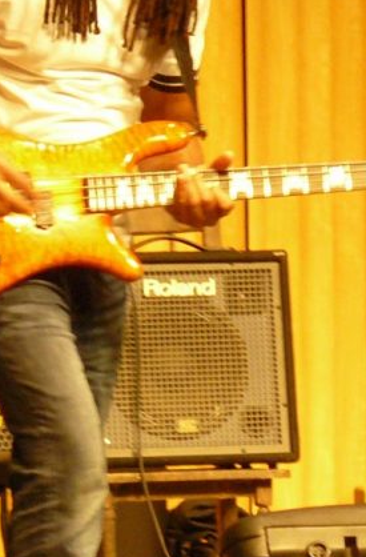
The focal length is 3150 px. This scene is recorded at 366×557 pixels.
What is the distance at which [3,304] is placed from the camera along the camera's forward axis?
16.1 ft

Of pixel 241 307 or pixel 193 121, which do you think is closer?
pixel 193 121

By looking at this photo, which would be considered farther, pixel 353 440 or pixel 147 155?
pixel 353 440

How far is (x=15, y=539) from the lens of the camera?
4826 millimetres

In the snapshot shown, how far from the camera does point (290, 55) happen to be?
11449 mm

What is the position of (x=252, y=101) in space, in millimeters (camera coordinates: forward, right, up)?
(11360, 250, 637)

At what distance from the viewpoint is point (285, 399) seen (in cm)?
827

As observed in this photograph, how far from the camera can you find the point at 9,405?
4854 millimetres

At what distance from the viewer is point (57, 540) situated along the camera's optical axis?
4759 mm

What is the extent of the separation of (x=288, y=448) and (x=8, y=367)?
11.4 ft

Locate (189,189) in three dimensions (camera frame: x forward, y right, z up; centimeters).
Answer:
(509, 1, 14)

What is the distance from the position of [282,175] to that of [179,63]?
28 centimetres

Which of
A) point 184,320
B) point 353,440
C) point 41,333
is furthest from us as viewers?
point 353,440

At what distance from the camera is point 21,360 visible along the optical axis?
15.8 feet

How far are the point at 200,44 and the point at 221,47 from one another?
5.82 meters

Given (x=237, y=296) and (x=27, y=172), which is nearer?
(x=27, y=172)

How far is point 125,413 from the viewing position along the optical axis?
27.2 feet

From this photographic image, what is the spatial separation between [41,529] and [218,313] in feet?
11.4

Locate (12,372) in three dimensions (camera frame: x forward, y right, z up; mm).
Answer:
(4814, -260, -143)

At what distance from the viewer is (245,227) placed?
11.4m

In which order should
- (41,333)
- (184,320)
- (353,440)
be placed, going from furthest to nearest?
(353,440)
(184,320)
(41,333)

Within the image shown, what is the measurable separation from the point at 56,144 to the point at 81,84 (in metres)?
0.12

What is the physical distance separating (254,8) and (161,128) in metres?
6.18
